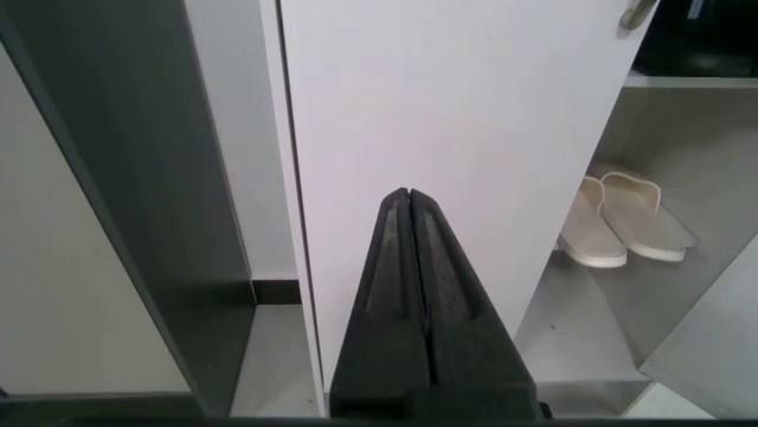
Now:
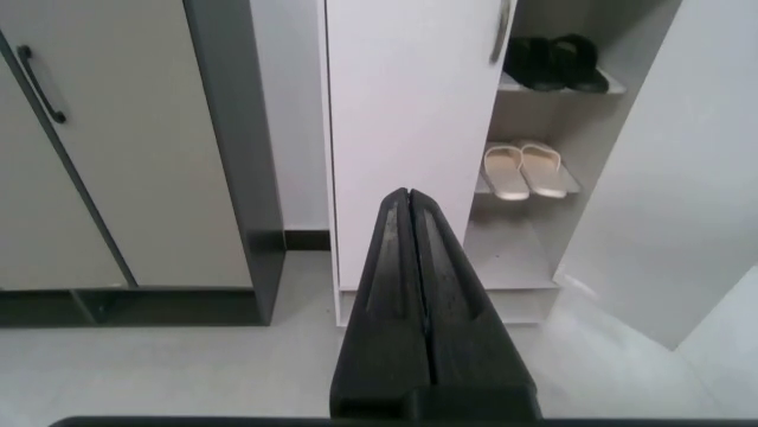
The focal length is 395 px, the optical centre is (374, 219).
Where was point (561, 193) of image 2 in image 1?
[678, 255]
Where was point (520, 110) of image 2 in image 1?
hidden
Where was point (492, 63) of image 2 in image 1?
[624, 31]
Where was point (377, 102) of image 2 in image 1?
[383, 115]
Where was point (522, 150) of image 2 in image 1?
[602, 180]
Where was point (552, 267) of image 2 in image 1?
[639, 351]
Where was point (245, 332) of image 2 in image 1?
out of view
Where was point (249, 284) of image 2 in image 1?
[186, 386]
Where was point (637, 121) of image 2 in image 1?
out of view
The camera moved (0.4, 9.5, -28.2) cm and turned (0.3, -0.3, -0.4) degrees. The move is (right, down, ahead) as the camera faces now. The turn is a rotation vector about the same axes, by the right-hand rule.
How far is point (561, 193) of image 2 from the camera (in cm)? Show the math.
Match in image 1: (678, 255)
Lens distortion: small
With the camera's turn undone = (678, 255) rotated by (-0.3, 0.3, 0.4) degrees = (681, 259)
Shift in x = 681 − 561 = 120 px
Pixels from centre = 681 − 374 = 307 px
Depth = (focal length × move right − pixels from centre × move ahead) ÷ shift = (395 × 0.4 − 307 × (-28.2)) ÷ 120 = (158 − (-8657.4)) ÷ 120 = 8815.4 ÷ 120 = 73.5 cm
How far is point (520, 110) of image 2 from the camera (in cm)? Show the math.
Match in image 1: hidden, so can't triangulate
Depth by eye ≈ 87.1 cm
